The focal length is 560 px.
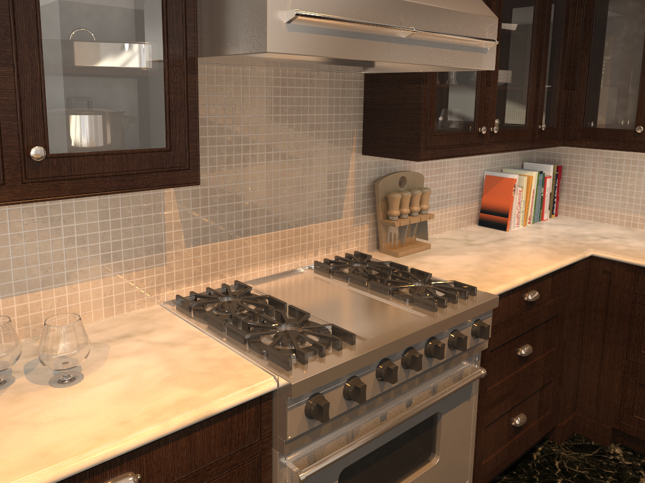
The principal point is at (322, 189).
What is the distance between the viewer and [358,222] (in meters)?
2.37

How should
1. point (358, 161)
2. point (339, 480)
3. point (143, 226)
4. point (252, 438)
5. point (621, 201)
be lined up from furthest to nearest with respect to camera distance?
point (621, 201)
point (358, 161)
point (143, 226)
point (339, 480)
point (252, 438)

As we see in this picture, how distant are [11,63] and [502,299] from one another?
1730 mm

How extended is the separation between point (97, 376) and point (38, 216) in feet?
1.56

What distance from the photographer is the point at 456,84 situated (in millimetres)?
2213

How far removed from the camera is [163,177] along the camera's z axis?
141 centimetres

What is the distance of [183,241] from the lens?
1.82 meters

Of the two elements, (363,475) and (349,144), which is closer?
(363,475)

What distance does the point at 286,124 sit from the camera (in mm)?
2037

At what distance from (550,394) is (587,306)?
0.44 m

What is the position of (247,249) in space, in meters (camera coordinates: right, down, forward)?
(-0.27, 0.22, 2.00)

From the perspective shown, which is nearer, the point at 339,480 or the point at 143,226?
the point at 339,480

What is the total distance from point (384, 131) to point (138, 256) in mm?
1055

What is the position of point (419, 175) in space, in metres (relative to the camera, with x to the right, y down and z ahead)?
(0.44, -0.06, 2.50)

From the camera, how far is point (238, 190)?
1933mm

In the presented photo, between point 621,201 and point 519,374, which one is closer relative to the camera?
point 519,374

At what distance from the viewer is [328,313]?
5.69 feet

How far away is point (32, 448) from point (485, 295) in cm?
140

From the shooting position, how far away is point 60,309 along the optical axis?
1.58 m

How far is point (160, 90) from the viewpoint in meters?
1.39

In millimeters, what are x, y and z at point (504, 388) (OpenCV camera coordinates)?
(708, 778, 2168)

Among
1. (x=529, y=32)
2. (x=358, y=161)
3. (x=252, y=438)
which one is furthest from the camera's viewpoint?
(x=529, y=32)

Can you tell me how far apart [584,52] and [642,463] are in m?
1.93
